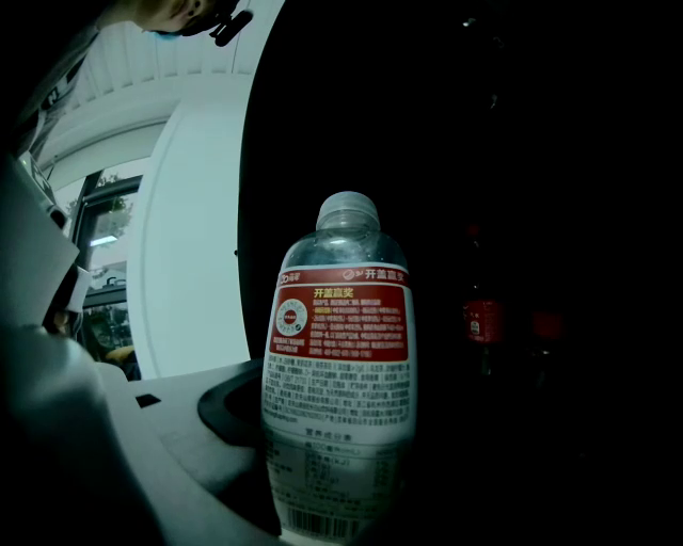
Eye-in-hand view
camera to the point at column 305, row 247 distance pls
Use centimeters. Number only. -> 9.1
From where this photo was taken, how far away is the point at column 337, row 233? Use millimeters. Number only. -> 94
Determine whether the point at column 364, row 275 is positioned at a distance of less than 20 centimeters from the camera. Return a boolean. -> True
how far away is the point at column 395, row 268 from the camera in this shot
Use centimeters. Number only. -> 7.6
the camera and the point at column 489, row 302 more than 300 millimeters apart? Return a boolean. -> False
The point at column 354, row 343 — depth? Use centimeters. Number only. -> 6.3
